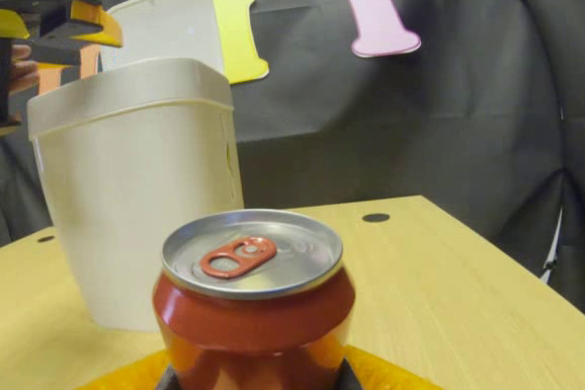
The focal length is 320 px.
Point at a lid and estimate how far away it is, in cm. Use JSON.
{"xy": [243, 254], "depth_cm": 9.6}
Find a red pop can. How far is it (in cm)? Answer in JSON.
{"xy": [252, 298], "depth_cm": 7.8}
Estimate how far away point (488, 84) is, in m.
0.575
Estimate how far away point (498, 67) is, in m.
0.547
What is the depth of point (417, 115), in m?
0.660
